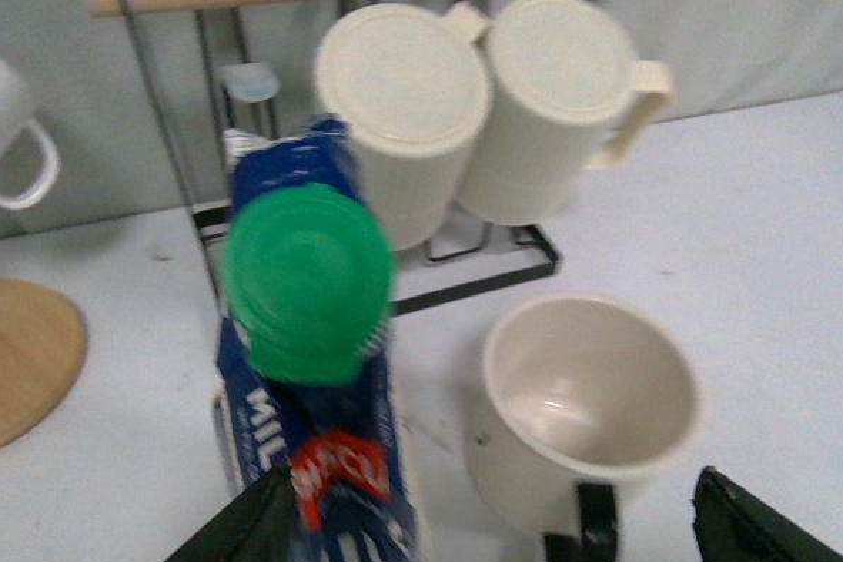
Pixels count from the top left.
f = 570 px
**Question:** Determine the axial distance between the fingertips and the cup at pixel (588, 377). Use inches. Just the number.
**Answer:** 6.9

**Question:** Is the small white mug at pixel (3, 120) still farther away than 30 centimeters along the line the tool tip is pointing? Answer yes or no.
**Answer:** no

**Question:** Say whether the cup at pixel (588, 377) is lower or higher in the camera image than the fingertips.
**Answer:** higher

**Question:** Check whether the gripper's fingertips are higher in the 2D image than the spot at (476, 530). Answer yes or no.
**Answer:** yes

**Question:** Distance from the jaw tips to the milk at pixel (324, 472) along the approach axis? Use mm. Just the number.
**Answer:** 16

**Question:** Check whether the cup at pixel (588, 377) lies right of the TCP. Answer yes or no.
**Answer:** yes

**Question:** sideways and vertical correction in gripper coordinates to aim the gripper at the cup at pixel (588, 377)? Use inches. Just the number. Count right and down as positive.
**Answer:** [2.9, 3.7]

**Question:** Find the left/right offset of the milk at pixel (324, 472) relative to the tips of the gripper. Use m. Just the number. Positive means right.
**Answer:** -0.032

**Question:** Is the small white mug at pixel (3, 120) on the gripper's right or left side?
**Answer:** left

